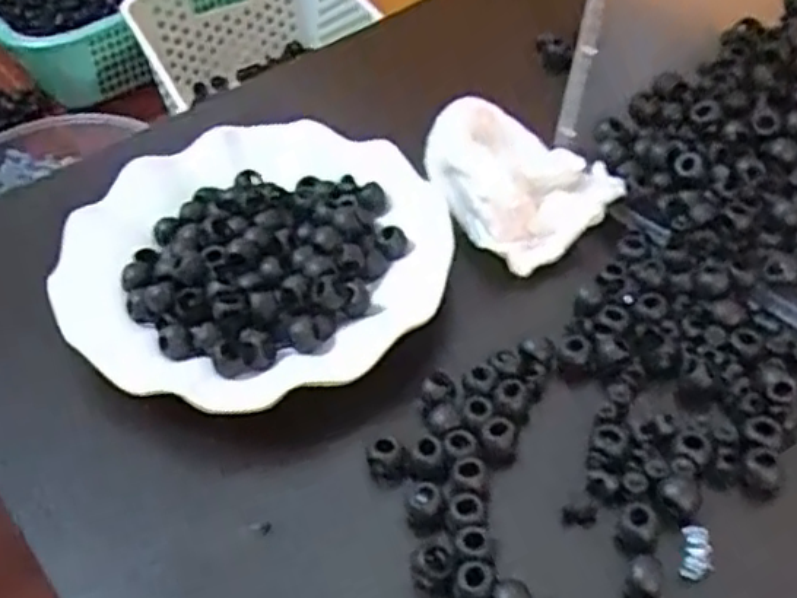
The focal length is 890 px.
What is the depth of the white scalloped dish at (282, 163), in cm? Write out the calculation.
Edges: (49, 274), (449, 274)
Actual size ≈ 19.0 cm
Size in the image = 449 − 49 = 400 px
Distance = focal length × actual size / size in the image = 890 × 19.0 / 400 = 42.3 cm
